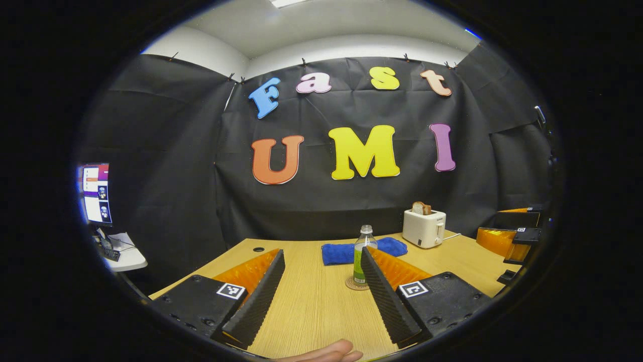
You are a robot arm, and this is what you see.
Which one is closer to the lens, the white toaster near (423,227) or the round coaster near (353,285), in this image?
the round coaster
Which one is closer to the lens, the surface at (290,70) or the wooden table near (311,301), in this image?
the wooden table near (311,301)
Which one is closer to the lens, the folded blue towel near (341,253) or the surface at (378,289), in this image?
the surface at (378,289)
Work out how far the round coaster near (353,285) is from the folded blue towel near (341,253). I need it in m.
0.201 m
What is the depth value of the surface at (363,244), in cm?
33.6 cm
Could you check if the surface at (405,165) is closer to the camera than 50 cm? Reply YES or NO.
NO
